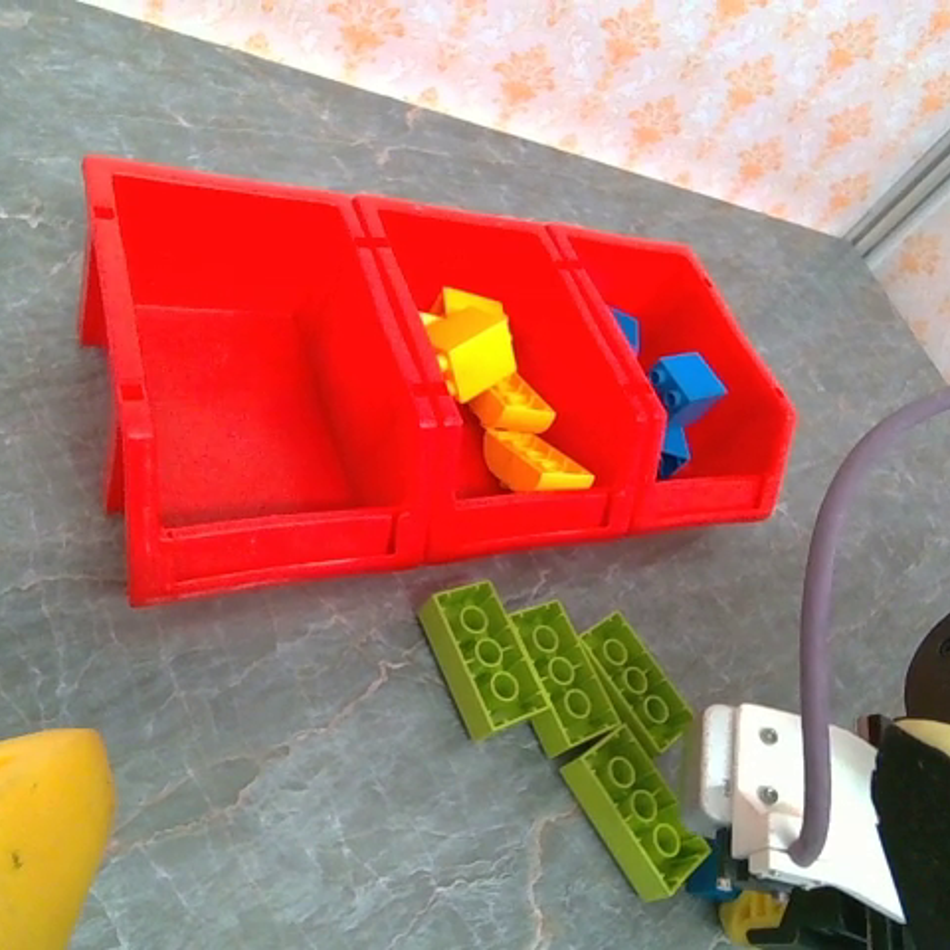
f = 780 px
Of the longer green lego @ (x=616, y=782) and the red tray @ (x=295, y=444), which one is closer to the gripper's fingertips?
longer green lego
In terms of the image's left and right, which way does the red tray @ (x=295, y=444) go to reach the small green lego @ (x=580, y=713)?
right
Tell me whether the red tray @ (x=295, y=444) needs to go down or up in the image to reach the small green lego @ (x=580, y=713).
down
